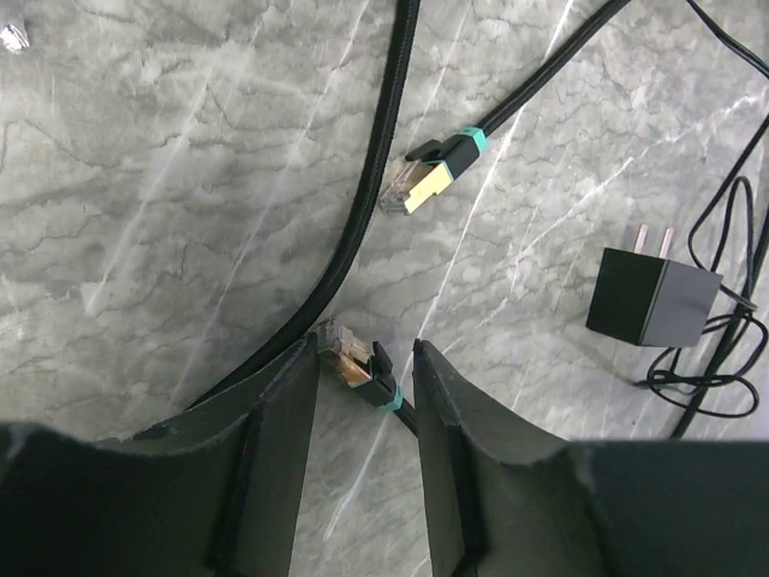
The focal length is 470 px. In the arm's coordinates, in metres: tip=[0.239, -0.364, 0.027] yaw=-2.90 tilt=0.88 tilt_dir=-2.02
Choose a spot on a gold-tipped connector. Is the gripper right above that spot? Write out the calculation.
Gold-tipped connector: pixel (421, 180)
Going straight down, the gripper lands at: (357, 344)
Error right in the picture ≈ 0.021 m
Error up in the picture ≈ 0.051 m
Picture right, in the arm's axes = (cos(yaw), sin(yaw)) = (cos(-2.90), sin(-2.90)) = (-0.971, -0.239)
Picture up, in the arm's axes = (-sin(yaw), cos(yaw)) = (0.239, -0.971)
Move = error right × picture right + error up × picture up = 0.021 × (-0.971, -0.239) + 0.051 × (0.239, -0.971) = (-0.008, -0.055) m
Goal = tip + move = (0.239, -0.364) + (-0.008, -0.055) = (0.231, -0.419) m
Length of the move = √((-0.008)² + (-0.055)²) = 0.056 m
Lined up (within 0.02 m)? 0.056 ≥ 0.02, so no
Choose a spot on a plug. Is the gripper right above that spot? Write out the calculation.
Plug: pixel (653, 301)
Going straight down, the gripper lands at: (357, 344)
Error right in the picture ≈ 0.149 m
Error up in the picture ≈ -0.003 m
Picture right, in the arm's axes = (cos(yaw), sin(yaw)) = (cos(-2.90), sin(-2.90)) = (-0.971, -0.239)
Picture up, in the arm's axes = (-sin(yaw), cos(yaw)) = (0.239, -0.971)
Move = error right × picture right + error up × picture up = 0.149 × (-0.971, -0.239) + (-0.003) × (0.239, -0.971) = (-0.145, -0.033) m
Goal = tip + move = (0.239, -0.364) + (-0.145, -0.033) = (0.094, -0.397) m
Length of the move = √((-0.145)² + (-0.033)²) = 0.149 m
Lined up (within 0.02 m)? 0.149 ≥ 0.02, so no
